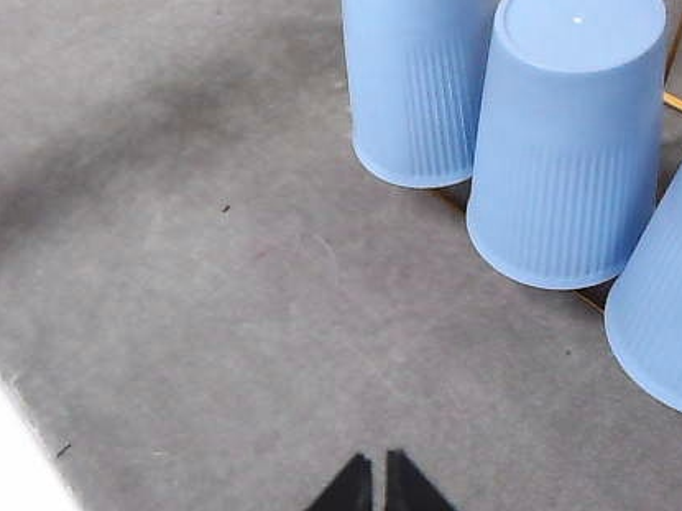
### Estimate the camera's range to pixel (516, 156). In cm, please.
~27.1 cm

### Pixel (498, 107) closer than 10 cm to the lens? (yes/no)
no

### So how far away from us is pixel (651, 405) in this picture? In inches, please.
~12.5 in

